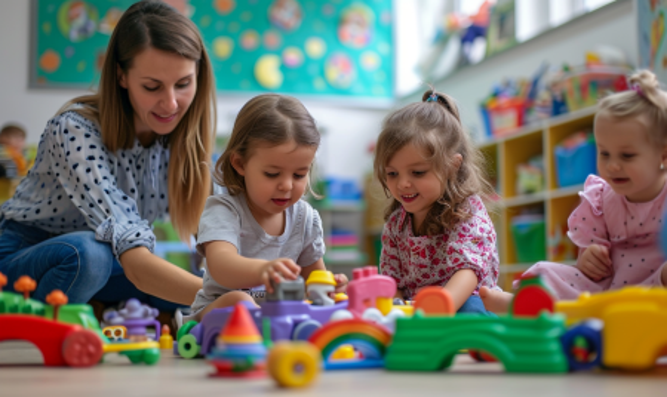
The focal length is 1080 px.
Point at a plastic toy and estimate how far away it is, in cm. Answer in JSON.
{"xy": [480, 338], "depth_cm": 173.4}
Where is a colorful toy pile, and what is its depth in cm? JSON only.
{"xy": [239, 347], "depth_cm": 170.3}
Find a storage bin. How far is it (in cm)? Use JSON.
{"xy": [592, 85], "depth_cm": 479.1}
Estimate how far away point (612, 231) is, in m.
2.565
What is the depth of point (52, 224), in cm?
298.9
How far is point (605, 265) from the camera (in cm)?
254.1
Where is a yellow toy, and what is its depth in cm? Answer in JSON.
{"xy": [294, 363], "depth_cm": 160.2}
